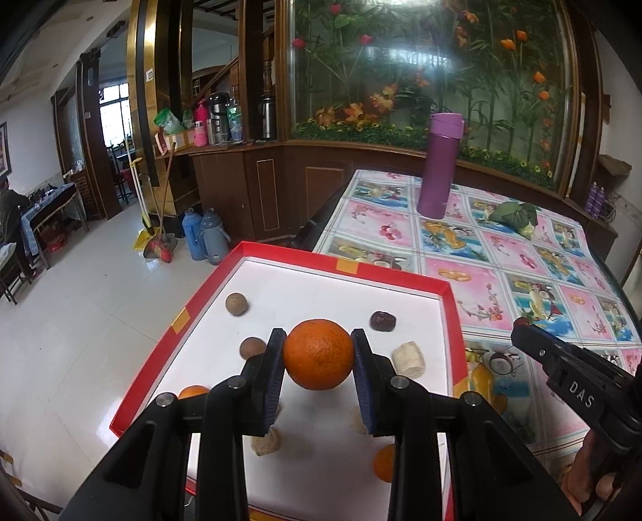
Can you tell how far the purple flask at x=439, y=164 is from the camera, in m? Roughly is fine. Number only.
0.40
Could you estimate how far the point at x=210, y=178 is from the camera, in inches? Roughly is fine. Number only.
56
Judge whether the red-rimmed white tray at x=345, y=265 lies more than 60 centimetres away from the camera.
No.
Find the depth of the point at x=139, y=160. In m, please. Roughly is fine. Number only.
1.49
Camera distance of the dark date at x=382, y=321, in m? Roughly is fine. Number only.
0.23
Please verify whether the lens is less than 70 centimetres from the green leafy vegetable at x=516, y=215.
Yes.
